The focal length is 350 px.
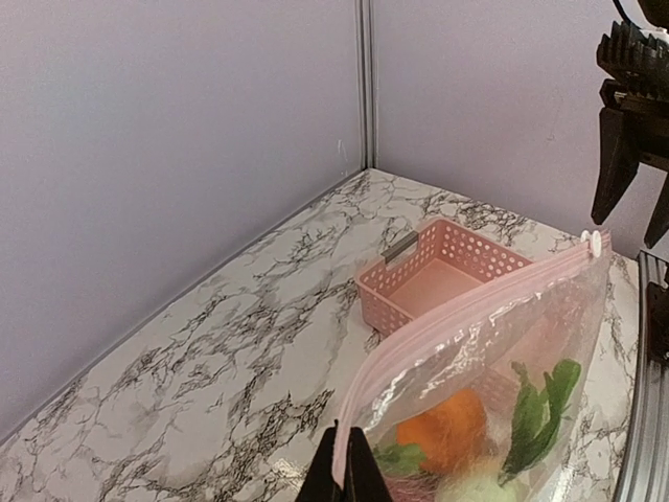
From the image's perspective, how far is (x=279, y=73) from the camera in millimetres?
601

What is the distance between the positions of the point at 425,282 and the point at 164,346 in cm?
42.9

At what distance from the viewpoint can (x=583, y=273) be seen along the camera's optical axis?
0.154 m

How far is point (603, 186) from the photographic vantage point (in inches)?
7.33

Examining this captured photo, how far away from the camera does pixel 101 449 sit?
0.349 m

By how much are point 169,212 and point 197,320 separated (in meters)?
0.181

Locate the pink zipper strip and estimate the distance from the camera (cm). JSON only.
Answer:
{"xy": [470, 303], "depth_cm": 11.8}

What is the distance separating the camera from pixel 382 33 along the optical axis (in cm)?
71.1

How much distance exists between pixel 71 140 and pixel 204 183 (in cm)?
24.4

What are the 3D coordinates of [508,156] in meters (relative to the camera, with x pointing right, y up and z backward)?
(0.367, 0.222, -0.693)

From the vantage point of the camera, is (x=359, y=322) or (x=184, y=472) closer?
(x=184, y=472)

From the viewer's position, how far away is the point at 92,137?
38.1 centimetres

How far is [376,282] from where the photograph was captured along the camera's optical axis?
50.4 cm

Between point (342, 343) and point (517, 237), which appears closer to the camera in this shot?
point (342, 343)

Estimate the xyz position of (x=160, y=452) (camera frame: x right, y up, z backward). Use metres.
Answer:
(-0.226, -0.243, -0.357)

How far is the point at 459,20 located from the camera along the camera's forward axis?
59.1cm

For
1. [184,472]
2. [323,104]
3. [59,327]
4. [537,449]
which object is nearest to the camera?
[537,449]

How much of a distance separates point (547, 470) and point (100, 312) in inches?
26.10
